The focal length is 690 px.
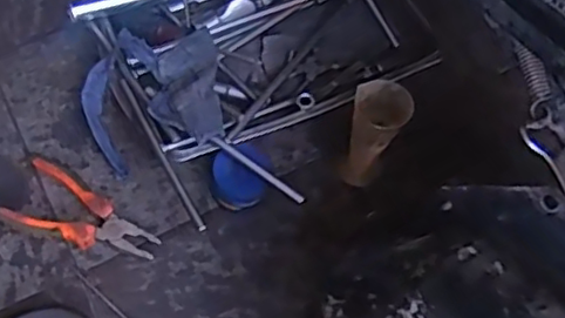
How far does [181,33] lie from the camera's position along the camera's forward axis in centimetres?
74.6

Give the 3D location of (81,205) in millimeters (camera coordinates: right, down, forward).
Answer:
(-211, 50, 710)

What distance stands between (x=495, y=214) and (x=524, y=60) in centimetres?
12.5

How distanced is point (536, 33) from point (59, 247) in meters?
0.472

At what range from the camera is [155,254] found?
69.3cm

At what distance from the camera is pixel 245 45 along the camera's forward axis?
2.588 feet

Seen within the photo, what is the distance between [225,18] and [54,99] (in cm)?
21.7

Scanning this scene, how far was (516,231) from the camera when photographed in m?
0.481

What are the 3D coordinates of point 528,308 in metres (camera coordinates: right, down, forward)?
(0.145, 0.089, 0.452)

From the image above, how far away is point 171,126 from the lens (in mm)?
682

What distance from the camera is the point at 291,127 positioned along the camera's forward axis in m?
0.754

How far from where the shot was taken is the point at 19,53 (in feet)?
2.580

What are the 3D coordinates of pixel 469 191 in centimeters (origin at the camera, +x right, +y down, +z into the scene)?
(12.5, 2.2, 50.0)

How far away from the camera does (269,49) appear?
80.3 centimetres

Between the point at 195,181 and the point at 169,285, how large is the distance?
0.113 meters

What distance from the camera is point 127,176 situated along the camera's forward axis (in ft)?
2.404

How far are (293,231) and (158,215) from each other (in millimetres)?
142
